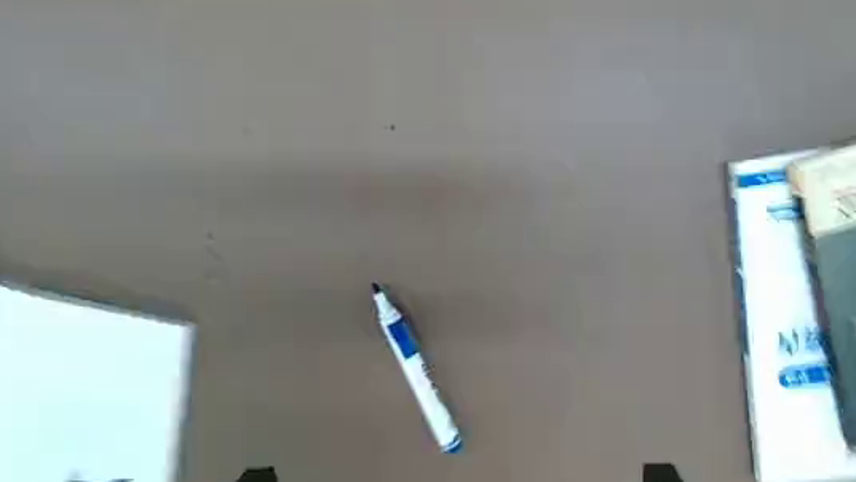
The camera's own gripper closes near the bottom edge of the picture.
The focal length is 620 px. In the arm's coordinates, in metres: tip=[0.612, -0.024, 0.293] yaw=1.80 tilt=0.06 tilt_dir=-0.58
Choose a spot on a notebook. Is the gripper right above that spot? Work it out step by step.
Notebook: at (75, 417)
Going straight down, the gripper lands at: (507, 265)
Error right in the image ≈ -0.325 m
Error up in the image ≈ -0.115 m
Image right, in the arm's axes = (cos(yaw), sin(yaw)) = (cos(1.80), sin(1.80)) = (-0.227, 0.974)
Image up, in the arm's axes = (-sin(yaw), cos(yaw)) = (-0.974, -0.227)
Move = error right × image right + error up × image up = -0.325 × (-0.227, 0.974) + (-0.115) × (-0.974, -0.227) = (0.186, -0.290) m
New position = tip + move = (0.612, -0.024) + (0.186, -0.290) = (0.798, -0.314) m
Distance to move = √(0.186² + (-0.290)²) = 0.345 m
Lined up (within 0.02 m)? 0.345 ≥ 0.02, so no
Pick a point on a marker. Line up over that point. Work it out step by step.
Marker: at (417, 369)
Going straight down, the gripper lands at: (507, 265)
Error right in the image ≈ -0.064 m
Error up in the image ≈ -0.073 m
Image right, in the arm's axes = (cos(yaw), sin(yaw)) = (cos(1.80), sin(1.80)) = (-0.227, 0.974)
Image up, in the arm's axes = (-sin(yaw), cos(yaw)) = (-0.974, -0.227)
Move = error right × image right + error up × image up = -0.064 × (-0.227, 0.974) + (-0.073) × (-0.974, -0.227) = (0.086, -0.046) m
New position = tip + move = (0.612, -0.024) + (0.086, -0.046) = (0.698, -0.070) m
Distance to move = √(0.086² + (-0.046)²) = 0.098 m
Already lined up (within 0.02 m)? 0.098 ≥ 0.02, so no
